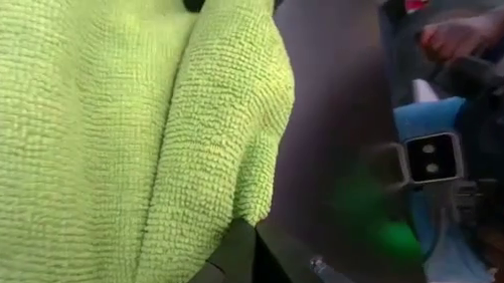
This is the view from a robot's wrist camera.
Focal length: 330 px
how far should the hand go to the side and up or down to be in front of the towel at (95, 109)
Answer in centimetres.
Left: 5.0 cm, then up: 4.3 cm

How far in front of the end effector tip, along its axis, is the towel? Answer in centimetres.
0.5 cm

